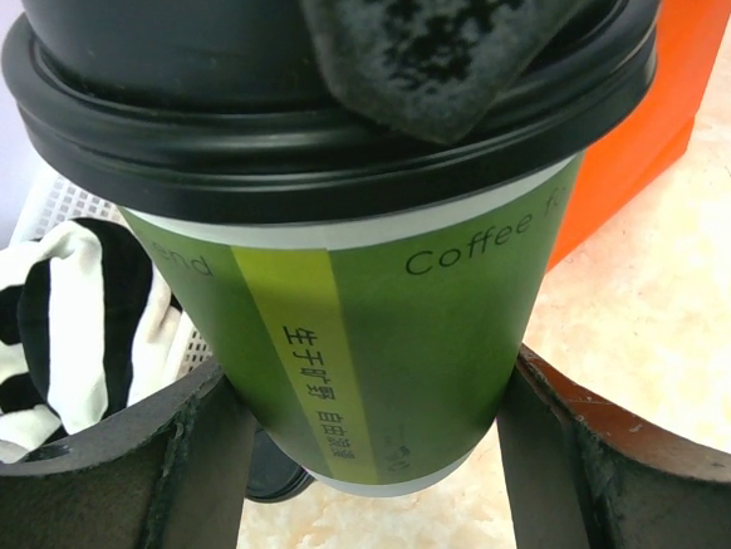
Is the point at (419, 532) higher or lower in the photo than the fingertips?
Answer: The point at (419, 532) is lower in the photo.
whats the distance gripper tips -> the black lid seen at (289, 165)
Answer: My estimate: 10.2 cm.
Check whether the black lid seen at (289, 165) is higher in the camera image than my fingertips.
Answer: Yes.
